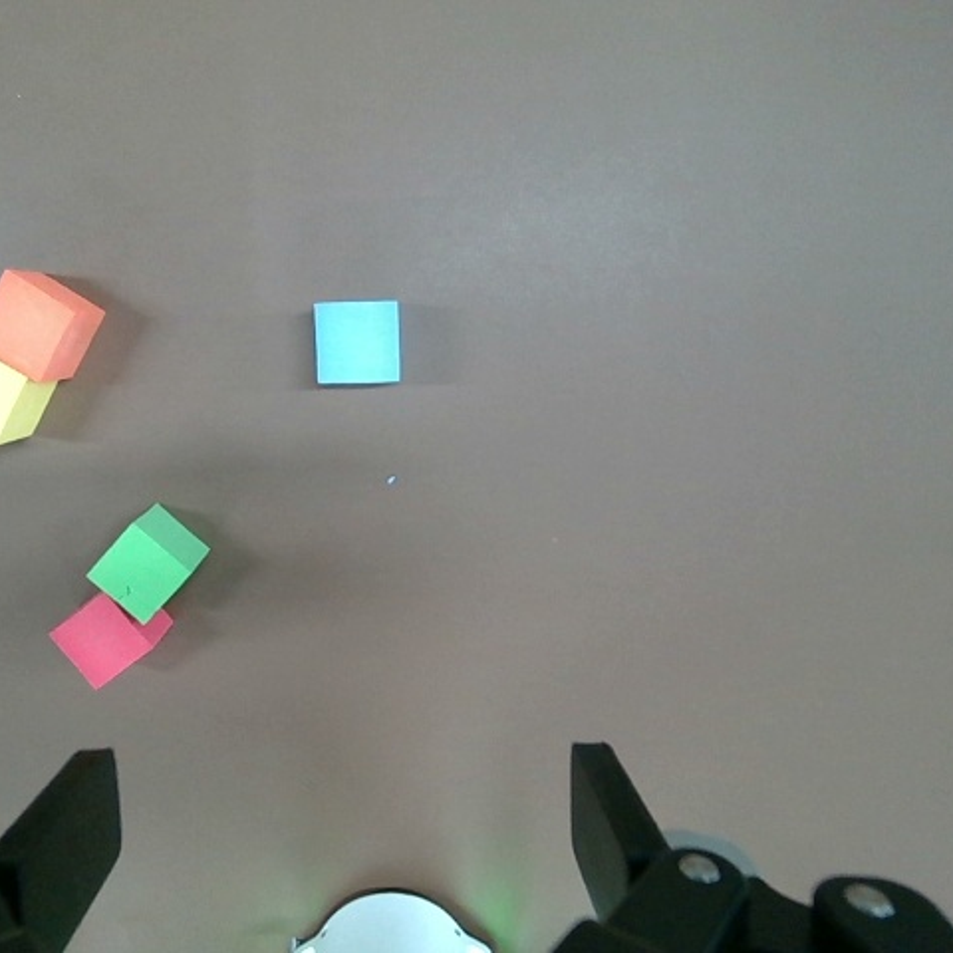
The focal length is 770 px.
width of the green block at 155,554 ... 7.9 cm
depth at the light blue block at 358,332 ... 55.7 cm
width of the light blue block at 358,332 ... 5.9 cm
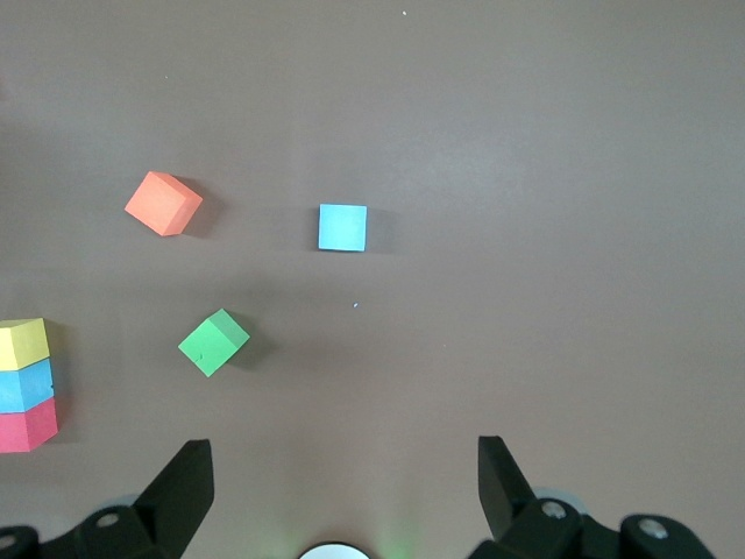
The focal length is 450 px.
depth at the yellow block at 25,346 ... 62.3 cm
